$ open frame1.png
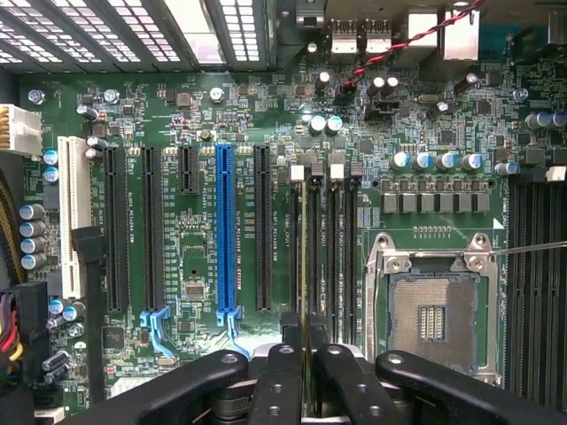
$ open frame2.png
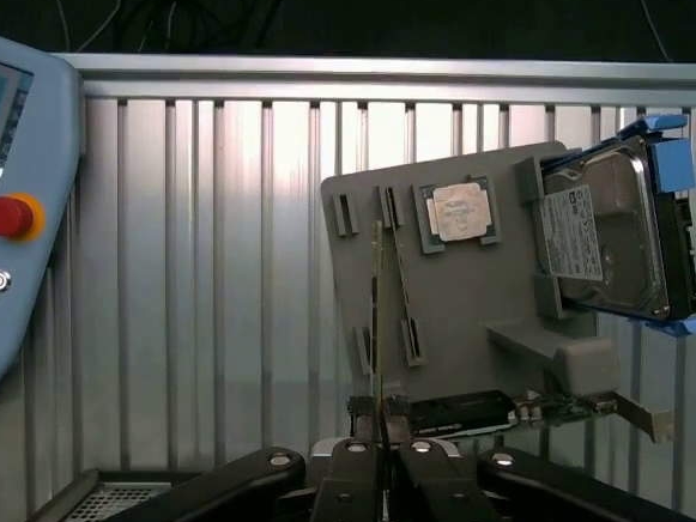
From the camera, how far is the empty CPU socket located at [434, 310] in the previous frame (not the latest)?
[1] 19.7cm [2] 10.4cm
1

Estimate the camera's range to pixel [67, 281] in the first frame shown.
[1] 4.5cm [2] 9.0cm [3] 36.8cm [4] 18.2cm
4

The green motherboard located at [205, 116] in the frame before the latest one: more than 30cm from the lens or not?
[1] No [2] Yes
1

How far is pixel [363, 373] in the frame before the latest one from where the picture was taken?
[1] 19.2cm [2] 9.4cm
2

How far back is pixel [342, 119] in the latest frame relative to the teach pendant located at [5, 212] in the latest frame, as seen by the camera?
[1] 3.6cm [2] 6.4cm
2

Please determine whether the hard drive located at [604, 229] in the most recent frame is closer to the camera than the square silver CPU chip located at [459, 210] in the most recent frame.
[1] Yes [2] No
1

